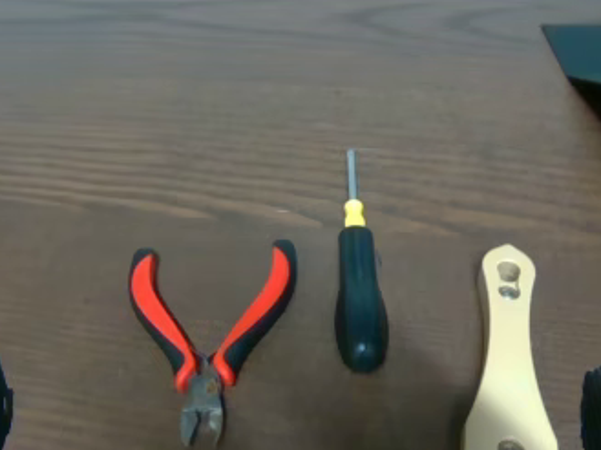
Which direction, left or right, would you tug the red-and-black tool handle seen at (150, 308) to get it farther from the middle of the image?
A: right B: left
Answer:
B
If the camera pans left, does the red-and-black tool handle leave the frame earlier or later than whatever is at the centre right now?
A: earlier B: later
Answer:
B
